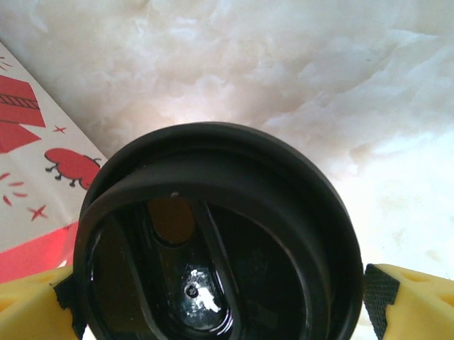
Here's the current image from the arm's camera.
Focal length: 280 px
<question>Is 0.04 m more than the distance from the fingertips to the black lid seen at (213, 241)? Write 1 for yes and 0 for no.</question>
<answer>1</answer>
